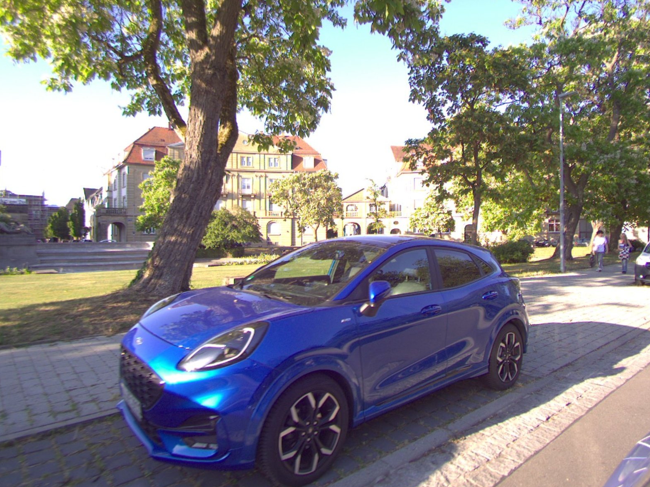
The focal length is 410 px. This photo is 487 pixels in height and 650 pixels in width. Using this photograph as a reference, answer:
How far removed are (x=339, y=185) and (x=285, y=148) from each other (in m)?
48.6

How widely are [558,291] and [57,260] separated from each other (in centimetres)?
4235

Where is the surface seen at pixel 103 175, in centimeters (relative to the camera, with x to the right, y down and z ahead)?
(-4294, -1270, 7911)

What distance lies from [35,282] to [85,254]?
68.9 ft

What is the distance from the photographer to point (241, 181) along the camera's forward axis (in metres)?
77.7

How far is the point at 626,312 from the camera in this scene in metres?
8.47

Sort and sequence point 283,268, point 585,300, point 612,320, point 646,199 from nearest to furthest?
point 283,268, point 612,320, point 585,300, point 646,199

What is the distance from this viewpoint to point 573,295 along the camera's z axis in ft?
33.2

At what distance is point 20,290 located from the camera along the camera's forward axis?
58.9 ft

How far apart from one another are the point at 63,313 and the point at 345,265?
4.79 meters

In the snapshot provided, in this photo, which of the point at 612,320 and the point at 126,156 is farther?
the point at 126,156

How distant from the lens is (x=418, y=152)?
19.2 m

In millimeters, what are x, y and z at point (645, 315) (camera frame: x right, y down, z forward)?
(6432, 1386, 8395)

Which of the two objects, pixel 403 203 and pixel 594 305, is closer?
pixel 594 305

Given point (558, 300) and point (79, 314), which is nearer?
point (79, 314)

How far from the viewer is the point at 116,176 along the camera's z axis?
7362 cm

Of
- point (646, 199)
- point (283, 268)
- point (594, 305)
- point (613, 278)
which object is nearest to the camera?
point (283, 268)

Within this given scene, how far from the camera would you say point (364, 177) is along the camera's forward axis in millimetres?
62949

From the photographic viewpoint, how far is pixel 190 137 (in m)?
7.98

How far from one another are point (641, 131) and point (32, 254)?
48827 millimetres

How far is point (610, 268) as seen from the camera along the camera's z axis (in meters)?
17.7

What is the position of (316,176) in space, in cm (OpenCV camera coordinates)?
(-124, -922, 5898)

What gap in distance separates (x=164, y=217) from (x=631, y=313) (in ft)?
31.1
